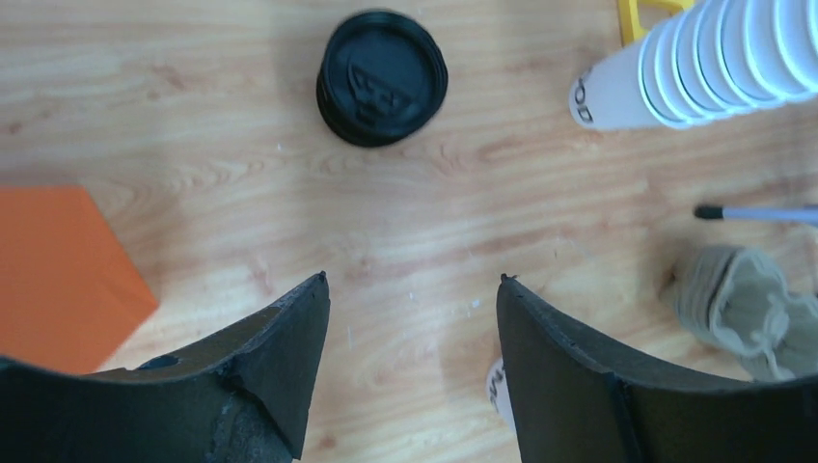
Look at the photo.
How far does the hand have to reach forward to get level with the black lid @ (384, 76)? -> 8.2 inches
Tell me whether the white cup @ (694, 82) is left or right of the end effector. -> right
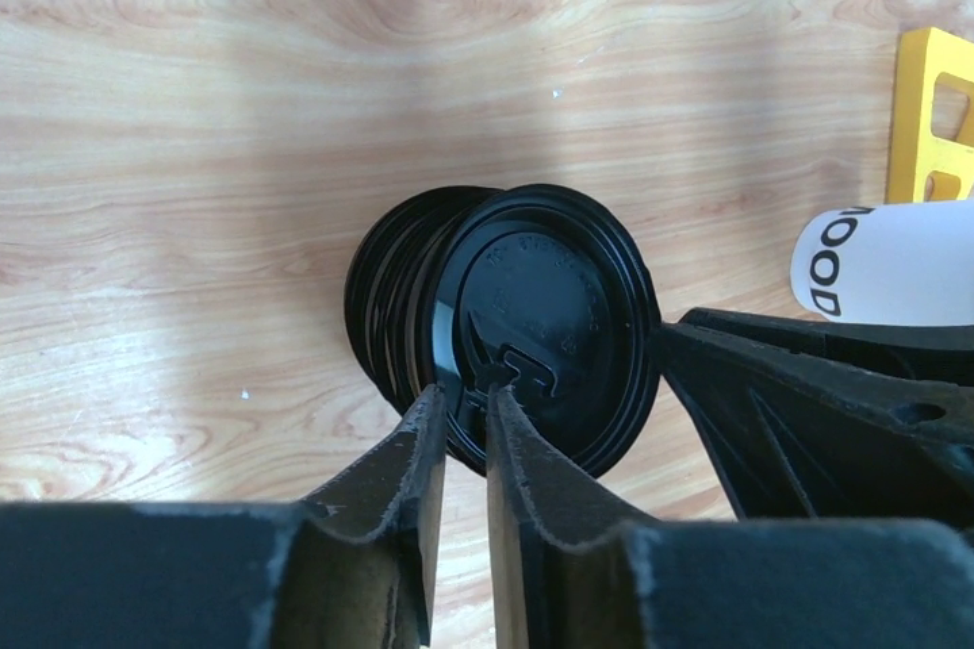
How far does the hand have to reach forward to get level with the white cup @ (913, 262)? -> 4.5 inches
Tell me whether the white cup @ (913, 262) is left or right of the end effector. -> right
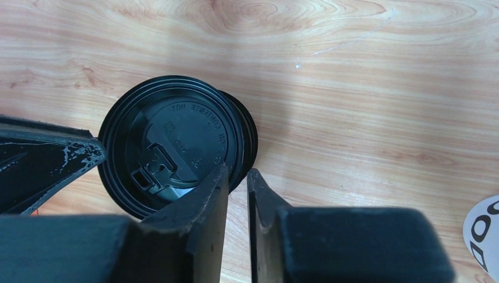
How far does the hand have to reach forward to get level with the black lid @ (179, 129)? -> 1.2 inches
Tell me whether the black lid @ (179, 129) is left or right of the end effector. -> left
